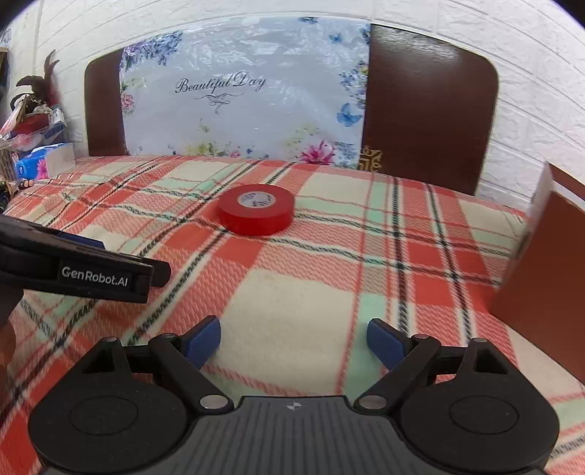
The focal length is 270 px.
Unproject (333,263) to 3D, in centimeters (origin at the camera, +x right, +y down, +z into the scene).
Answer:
(2.8, 0.4, 19.9)

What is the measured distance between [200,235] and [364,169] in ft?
0.905

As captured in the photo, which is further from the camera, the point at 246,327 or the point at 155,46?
the point at 155,46

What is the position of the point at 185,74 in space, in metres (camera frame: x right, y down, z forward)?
(-0.185, -0.304, 0.350)

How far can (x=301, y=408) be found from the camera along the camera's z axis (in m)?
0.055

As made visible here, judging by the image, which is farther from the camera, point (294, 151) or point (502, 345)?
point (294, 151)

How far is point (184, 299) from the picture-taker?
6.28 inches

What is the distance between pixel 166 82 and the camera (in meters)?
0.361

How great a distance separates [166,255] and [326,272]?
12.1 centimetres

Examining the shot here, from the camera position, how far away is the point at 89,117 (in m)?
0.433

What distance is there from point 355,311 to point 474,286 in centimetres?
11.1

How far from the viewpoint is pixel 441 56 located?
10.34 inches

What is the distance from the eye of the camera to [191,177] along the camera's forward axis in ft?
1.045

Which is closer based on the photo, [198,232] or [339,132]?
[198,232]

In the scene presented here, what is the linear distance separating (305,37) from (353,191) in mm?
243

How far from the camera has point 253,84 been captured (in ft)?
1.138

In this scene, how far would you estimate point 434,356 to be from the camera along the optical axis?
77 mm

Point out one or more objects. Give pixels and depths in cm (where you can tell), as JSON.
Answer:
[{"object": "tissue pack", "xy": [44, 160]}, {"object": "flowered plastic sheet", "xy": [241, 95], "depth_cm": 35.9}, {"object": "tape", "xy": [256, 213], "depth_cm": 22.2}]
